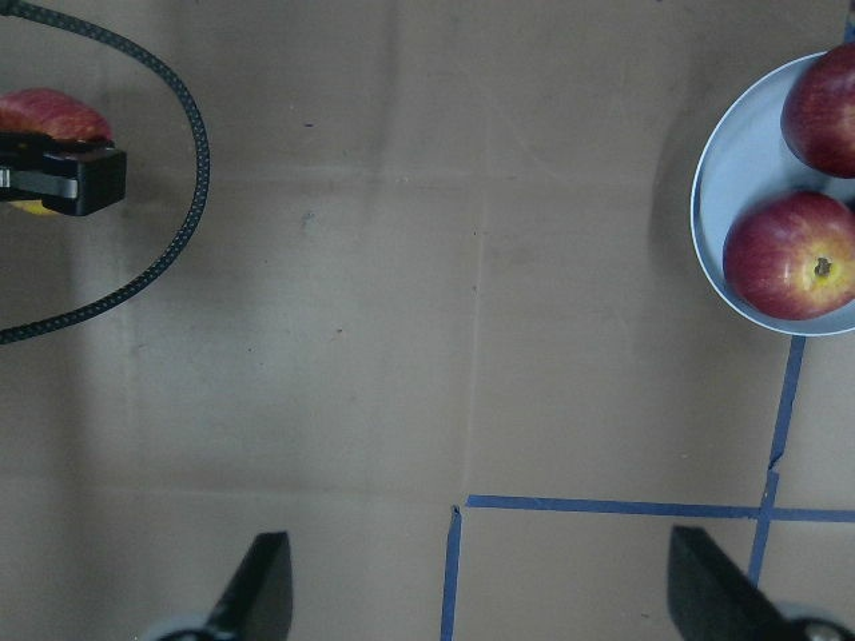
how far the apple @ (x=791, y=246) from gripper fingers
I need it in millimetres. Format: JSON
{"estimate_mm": 297}
